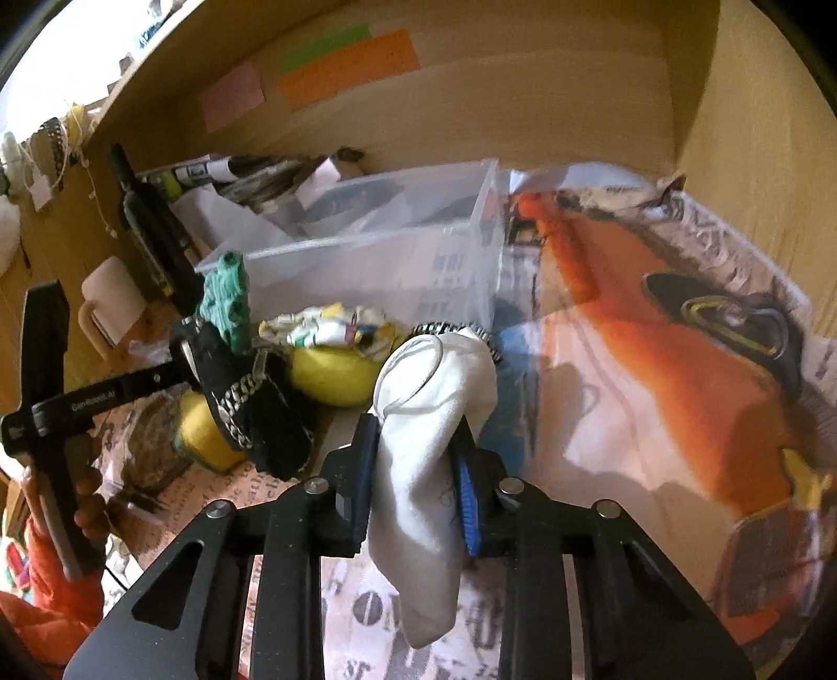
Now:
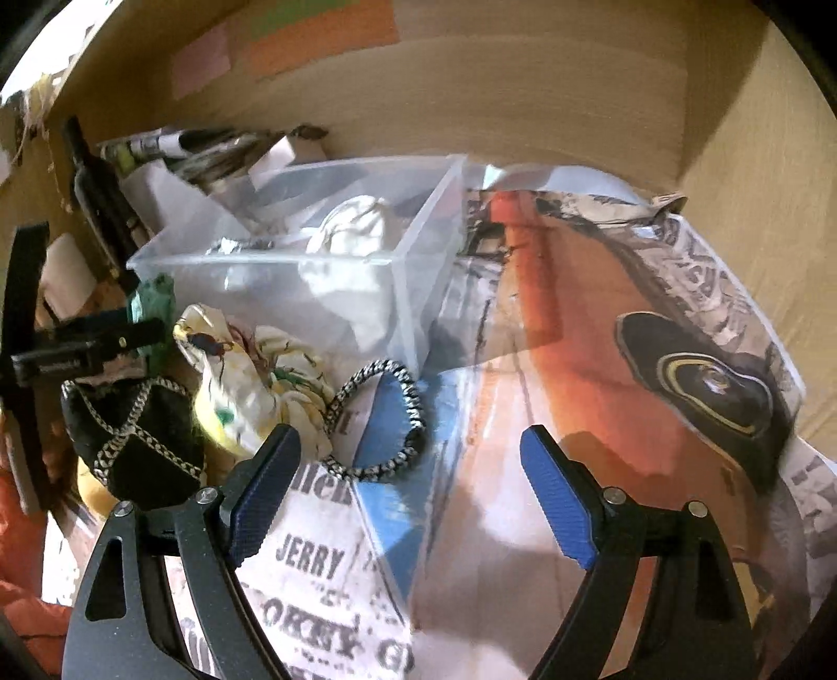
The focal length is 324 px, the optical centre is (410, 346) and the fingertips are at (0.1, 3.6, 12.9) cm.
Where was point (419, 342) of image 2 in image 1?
[489, 303]
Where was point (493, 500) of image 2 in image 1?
[575, 408]
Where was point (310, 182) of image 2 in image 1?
[356, 197]
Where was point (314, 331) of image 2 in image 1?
[391, 307]
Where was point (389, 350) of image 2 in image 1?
[464, 313]
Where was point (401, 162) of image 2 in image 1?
[438, 172]
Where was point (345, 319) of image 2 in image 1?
[424, 290]
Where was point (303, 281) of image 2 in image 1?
[379, 262]
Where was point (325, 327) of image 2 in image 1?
[403, 302]
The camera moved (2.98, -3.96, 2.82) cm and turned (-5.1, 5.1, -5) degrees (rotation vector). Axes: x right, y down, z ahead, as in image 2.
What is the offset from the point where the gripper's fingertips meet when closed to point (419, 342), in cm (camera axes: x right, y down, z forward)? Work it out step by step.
In image 1: (489, 303)
Lens distortion: small
Without the rotation = (489, 303) rotated by (5.1, -5.1, 5) degrees = (465, 280)
Shift in y = 280 − 342 = -62 px
Pixels from centre = 280 − 346 = -66 px
Depth = (focal length × move down − pixels from centre × move ahead) ÷ shift = (324 × (-3.96) − (-66) × 2.82) ÷ (-62) = (-1283.04 − (-186.12)) ÷ (-62) = -1096.92 ÷ (-62) = 17.7 cm
Right of the camera = (x − centre x) × depth ÷ focal length = (419 − 410) × 17.7 ÷ 324 = 0.5 cm
Down from the camera = (y − centre y) × depth ÷ focal length = (342 − 346) × 17.7 ÷ 324 = -0.2 cm
Offset = (right, down, depth) − fingertips = (0.5, -0.2, 17.7) − (0.1, 3.6, 12.9) = (0.4, -3.8, 4.8) cm
Between the fingers? no
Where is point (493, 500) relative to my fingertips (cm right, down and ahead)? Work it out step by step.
In image 1: (575, 408)
Lens distortion: noticeable, but triangulation still works here
Without the rotation = (575, 408) rotated by (5.1, -5.1, 5) degrees = (534, 389)
Shift in y = 389 − 500 = -111 px
Pixels from centre = 389 − 346 = 43 px
Depth = (focal length × move down − pixels from centre × move ahead) ÷ shift = (324 × (-3.96) − 43 × 2.82) ÷ (-111) = (-1283.04 − 121.26) ÷ (-111) = -1404.3 ÷ (-111) = 12.7 cm
Right of the camera ≈ 3.6 cm
Down from the camera ≈ 6.8 cm
Offset = (right, down, depth) − fingertips = (3.6, 6.8, 12.7) − (0.1, 3.6, 12.9) = (3.5, 3.2, -0.2) cm
Between the fingers? no
